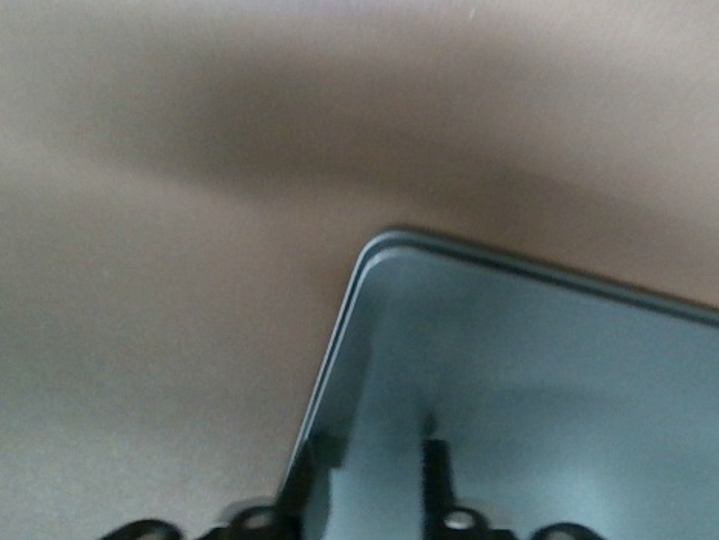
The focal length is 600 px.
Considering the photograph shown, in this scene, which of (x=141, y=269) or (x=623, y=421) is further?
(x=623, y=421)

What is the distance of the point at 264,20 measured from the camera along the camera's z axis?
0.403 feet

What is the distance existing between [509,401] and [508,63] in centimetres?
9.2

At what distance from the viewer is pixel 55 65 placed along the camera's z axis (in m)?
0.125

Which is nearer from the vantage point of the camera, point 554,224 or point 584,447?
point 554,224

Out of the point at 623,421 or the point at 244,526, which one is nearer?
the point at 244,526

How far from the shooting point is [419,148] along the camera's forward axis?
137 millimetres

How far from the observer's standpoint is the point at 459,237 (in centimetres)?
14.8

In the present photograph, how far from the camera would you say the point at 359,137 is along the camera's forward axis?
5.33 inches

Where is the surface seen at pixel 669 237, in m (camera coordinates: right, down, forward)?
(0.082, -0.009, 0.151)

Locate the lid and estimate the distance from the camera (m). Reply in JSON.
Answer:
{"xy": [606, 430], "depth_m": 0.175}

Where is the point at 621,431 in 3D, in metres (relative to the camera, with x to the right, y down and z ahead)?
(0.080, 0.049, 0.176)

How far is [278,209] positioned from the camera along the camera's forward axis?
14.2 centimetres

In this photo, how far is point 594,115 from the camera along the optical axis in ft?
0.443

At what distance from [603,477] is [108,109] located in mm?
174

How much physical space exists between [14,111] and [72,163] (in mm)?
15

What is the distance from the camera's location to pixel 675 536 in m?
0.200

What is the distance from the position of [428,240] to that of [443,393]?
4.6cm
